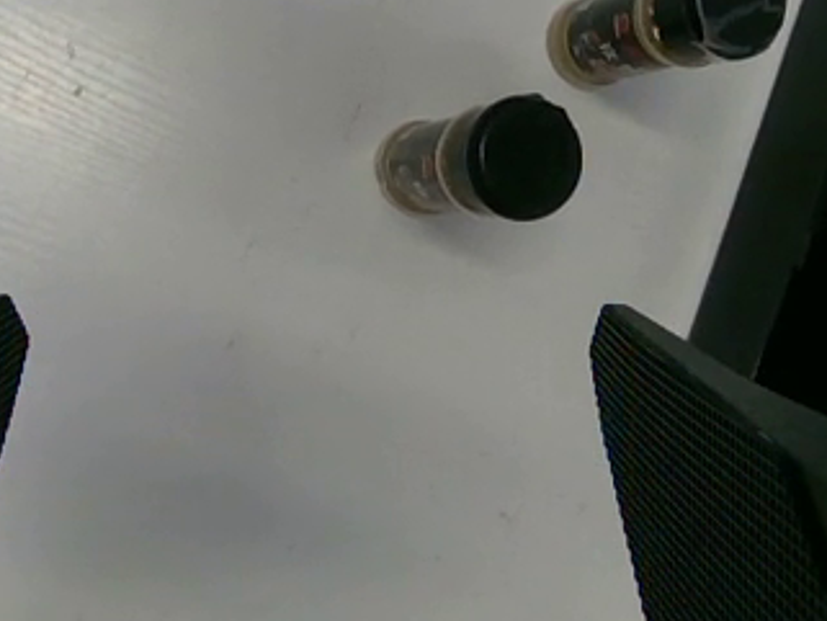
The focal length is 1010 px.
Given the black lid located at (526, 140) and the dark bottle located at (714, 9), the closer one to the gripper is the black lid.
